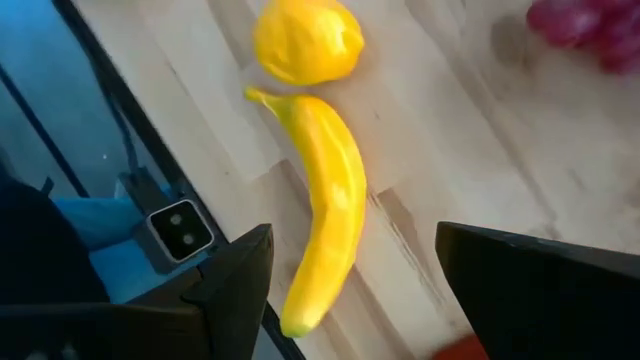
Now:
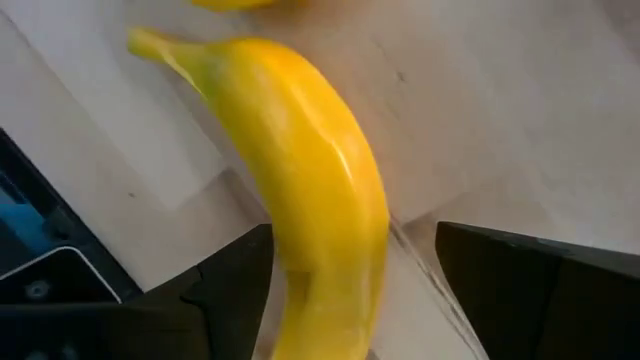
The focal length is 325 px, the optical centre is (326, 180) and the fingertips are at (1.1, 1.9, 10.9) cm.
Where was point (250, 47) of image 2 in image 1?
[306, 100]
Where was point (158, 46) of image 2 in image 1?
[260, 95]
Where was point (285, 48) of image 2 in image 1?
[321, 101]
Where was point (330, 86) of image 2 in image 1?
[341, 120]
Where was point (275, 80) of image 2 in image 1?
[315, 114]
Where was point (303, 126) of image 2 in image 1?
[328, 143]
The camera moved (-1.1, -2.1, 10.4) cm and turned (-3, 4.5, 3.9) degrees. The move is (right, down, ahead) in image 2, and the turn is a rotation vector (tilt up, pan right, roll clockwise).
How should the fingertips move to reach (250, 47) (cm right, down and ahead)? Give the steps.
Match in image 1: (306, 100)
Lens distortion: small
Without the rotation = (306, 100) rotated by (3, -4.5, -3.9) degrees = (274, 83)
Shift in y = 83 − 47 = 36 px
Pixels from centre = 83 − 180 = -97 px
Depth = (focal length × move down − pixels from centre × move ahead) / shift = (325 × (-2.1) − (-97) × 10.4) / 36 = (-682.5 − (-1008.8)) / 36 = 326.3 / 36 = 9.1 cm
Right of the camera = (x − centre x) × depth / focal length = (250 − 326) × 9.1 / 325 = -2.1 cm
Down from the camera = (y − centre y) × depth / focal length = (47 − 180) × 9.1 / 325 = -3.7 cm
From the fingertips = (right, down, depth) − fingertips = (-2.1, -3.7, 9.1) − (1.1, 1.9, 10.9) = (-3.2, -5.6, -1.8) cm
Between the fingers? no
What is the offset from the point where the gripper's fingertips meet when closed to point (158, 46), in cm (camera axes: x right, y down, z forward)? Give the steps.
Match in image 1: (260, 95)
Lens distortion: small
Without the rotation = (260, 95) rotated by (3, -4.5, -3.9) degrees = (225, 80)
Shift in x = 225 − 158 = 67 px
Pixels from centre = 225 − 326 = -101 px
Depth = (focal length × move right − pixels from centre × move ahead) / shift = (325 × (-1.1) − (-101) × 10.4) / 67 = (-357.5 − (-1050.4)) / 67 = 692.9 / 67 = 10.3 cm
Right of the camera = (x − centre x) × depth / focal length = (158 − 326) × 10.3 / 325 = -5.3 cm
Down from the camera = (y − centre y) × depth / focal length = (46 − 180) × 10.3 / 325 = -4.2 cm
From the fingertips = (right, down, depth) − fingertips = (-5.3, -4.2, 10.3) − (1.1, 1.9, 10.9) = (-6.4, -6.1, -0.6) cm
Between the fingers? no
